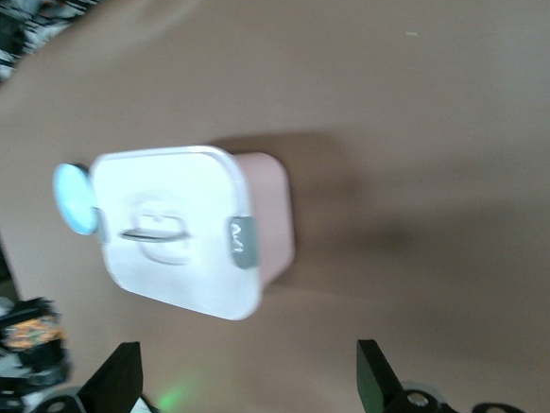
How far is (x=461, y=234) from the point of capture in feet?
1.456

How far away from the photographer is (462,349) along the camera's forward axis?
47.4cm

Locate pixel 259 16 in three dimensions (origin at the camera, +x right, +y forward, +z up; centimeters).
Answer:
(-2.3, 53.2, 27.5)

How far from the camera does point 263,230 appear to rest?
0.486 metres

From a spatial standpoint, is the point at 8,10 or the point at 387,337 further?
the point at 8,10

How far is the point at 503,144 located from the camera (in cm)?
39.9

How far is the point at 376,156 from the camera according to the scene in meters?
0.482

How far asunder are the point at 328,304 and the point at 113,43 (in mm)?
648

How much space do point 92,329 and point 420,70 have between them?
3.681 feet

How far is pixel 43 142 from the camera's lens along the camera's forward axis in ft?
3.249

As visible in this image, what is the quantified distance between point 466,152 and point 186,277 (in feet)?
1.320

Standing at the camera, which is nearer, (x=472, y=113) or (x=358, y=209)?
(x=472, y=113)

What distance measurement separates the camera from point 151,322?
2.933 feet

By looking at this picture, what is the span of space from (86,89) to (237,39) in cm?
44.9

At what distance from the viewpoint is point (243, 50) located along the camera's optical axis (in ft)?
1.842

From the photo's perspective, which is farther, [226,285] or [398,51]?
[226,285]

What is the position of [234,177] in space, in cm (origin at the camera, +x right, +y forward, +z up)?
(-4.8, 43.5, 3.5)

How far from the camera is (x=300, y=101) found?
0.526 m

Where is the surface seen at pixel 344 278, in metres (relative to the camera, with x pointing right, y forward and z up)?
(0.105, 0.551, -0.109)

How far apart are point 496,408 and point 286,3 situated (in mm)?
529

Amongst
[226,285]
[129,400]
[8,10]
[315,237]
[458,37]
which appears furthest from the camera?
[8,10]

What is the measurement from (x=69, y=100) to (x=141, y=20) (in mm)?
330

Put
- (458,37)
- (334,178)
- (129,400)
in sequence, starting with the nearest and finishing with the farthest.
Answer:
(129,400) < (458,37) < (334,178)
